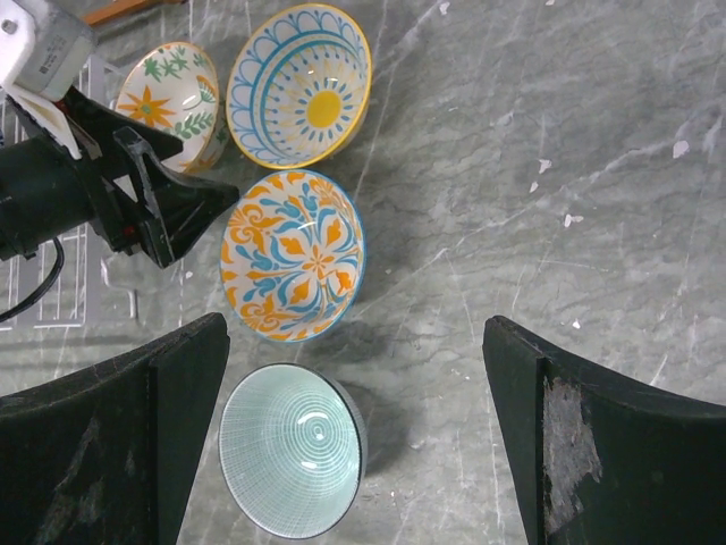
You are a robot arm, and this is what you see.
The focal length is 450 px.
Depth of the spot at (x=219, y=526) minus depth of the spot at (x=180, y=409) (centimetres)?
27.3

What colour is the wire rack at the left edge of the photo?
White

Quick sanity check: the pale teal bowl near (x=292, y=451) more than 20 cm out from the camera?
yep

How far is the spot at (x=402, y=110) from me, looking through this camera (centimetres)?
34.4

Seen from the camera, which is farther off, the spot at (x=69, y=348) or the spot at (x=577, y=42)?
spot at (x=69, y=348)

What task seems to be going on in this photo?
A robot seems to be handling or sorting bowls, perhaps moving them to or from a rack.

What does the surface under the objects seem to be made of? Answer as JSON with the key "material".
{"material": "grey marble-look stone"}

